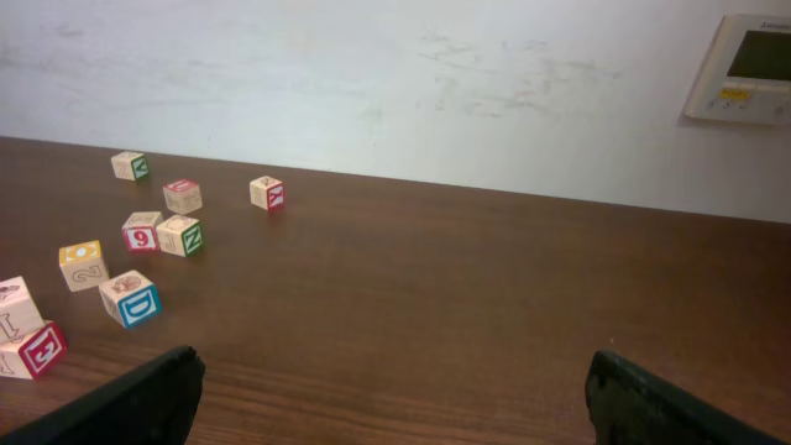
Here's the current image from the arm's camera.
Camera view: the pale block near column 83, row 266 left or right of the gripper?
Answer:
left
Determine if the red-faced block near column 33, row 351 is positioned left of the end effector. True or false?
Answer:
True
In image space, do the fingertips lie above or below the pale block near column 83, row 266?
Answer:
Below
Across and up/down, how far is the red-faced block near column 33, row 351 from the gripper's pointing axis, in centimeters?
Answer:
left: 24.6 and down: 12.3
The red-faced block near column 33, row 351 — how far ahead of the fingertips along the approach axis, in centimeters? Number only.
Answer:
13.7
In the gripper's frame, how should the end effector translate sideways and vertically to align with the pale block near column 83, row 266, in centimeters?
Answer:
left: 27.6 and down: 11.2
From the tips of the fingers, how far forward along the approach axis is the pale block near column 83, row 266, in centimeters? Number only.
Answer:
23.0
